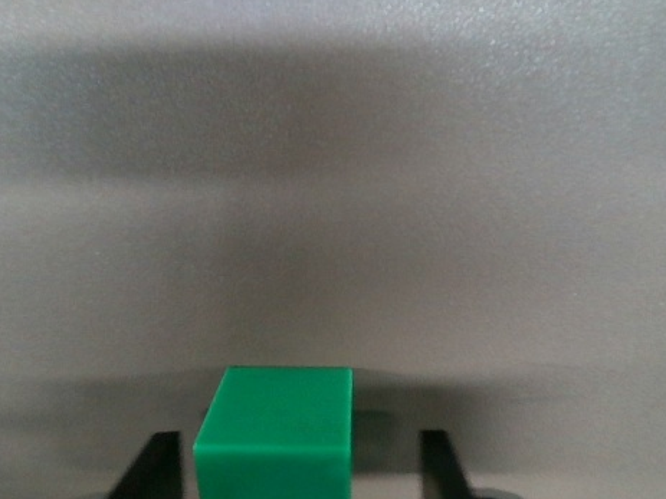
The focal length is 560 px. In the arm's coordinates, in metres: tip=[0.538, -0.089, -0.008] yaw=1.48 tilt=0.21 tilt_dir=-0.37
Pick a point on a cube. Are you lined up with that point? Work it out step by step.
Cube: at (275, 465)
Going straight down, the gripper lands at: (300, 452)
Gap right in the image ≈ -0.001 m
Gap up in the image ≈ 0.021 m (as if seen from straight overhead; perspective puts the point's pixel below the landing spot)
Image right, in the arm's axes = (cos(yaw), sin(yaw)) = (cos(1.48), sin(1.48)) = (0.091, 0.996)
Image up, in the arm's axes = (-sin(yaw), cos(yaw)) = (-0.996, 0.091)
Move = gap right × image right + gap up × image up = -0.001 × (0.091, 0.996) + 0.021 × (-0.996, 0.091) = (-0.021, 0.001) m
New position = tip + move = (0.538, -0.089) + (-0.021, 0.001) = (0.517, -0.088) m
Distance to move = √((-0.021)² + 0.001²) = 0.021 m
Lined up (within 0.02 m)? 0.021 ≥ 0.02, so no
